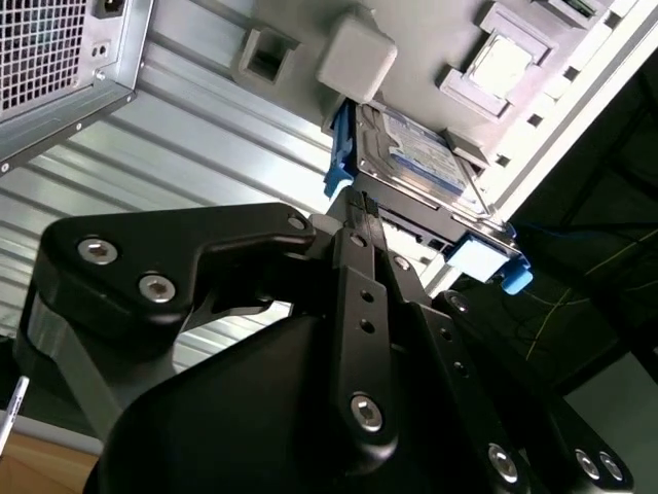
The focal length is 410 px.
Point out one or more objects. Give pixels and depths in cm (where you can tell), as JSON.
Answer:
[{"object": "grey fixture", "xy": [355, 57], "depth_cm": 17.4}, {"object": "disk", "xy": [421, 154], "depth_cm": 25.4}, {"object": "desk", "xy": [46, 466]}]

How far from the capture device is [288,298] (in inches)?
4.46

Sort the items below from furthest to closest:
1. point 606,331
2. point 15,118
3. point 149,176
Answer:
point 606,331, point 149,176, point 15,118

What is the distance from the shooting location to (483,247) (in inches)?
8.22

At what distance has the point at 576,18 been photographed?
259mm

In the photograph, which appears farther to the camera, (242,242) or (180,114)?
(180,114)

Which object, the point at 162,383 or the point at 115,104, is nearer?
the point at 162,383

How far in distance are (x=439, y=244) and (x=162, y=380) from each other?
169 millimetres

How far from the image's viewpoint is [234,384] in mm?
67

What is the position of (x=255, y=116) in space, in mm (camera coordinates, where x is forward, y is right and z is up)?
(337, -60, 106)

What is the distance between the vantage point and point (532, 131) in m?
0.332

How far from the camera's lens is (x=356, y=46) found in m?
0.171

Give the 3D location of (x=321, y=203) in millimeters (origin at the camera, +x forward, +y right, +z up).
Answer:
(379, -6, 39)

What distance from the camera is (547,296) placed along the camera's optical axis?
4.773ft

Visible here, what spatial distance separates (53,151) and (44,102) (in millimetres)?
148

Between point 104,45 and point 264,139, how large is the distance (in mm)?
131

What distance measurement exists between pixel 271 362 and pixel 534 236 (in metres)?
1.427

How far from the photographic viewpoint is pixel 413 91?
1.016 feet
